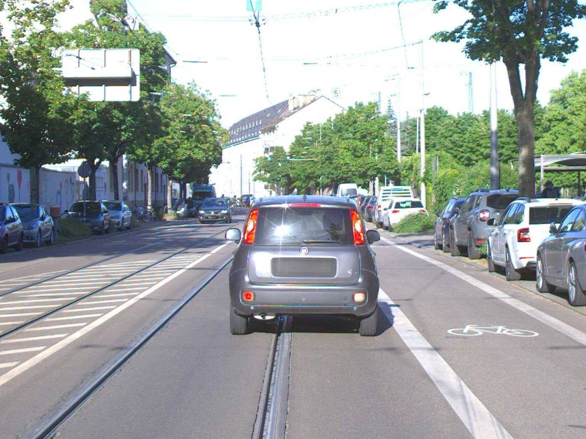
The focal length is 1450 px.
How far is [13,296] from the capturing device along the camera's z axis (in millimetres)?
21988

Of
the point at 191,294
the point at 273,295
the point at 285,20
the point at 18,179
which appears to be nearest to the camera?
the point at 273,295

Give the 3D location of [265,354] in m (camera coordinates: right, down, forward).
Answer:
(-0.26, 1.27, 13.65)

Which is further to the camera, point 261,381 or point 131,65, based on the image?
point 131,65

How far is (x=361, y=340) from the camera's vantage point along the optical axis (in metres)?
15.2

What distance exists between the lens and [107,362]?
1320 cm

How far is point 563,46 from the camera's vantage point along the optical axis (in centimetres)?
2992

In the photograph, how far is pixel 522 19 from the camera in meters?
33.2

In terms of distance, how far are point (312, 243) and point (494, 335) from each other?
8.50ft

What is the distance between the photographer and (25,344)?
48.8 feet

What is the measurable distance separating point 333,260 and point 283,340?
1.05m

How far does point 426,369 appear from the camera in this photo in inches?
503

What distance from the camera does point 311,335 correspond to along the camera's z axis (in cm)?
1558

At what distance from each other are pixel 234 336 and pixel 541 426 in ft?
20.3

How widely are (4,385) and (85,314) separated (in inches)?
267

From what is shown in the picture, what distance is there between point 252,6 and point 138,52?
26302 millimetres

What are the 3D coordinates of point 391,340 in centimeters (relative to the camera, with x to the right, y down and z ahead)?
(103, 126, 1519)

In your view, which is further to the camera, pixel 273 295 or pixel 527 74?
pixel 527 74

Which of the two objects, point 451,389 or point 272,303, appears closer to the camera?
point 451,389

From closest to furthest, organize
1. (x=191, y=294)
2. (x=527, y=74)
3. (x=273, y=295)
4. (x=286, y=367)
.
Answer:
(x=286, y=367) → (x=273, y=295) → (x=191, y=294) → (x=527, y=74)

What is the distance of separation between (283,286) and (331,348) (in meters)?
0.80

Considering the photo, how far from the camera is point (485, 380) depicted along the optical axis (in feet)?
40.1

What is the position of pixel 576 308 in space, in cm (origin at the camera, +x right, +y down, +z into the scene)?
(390, 122, 1983)
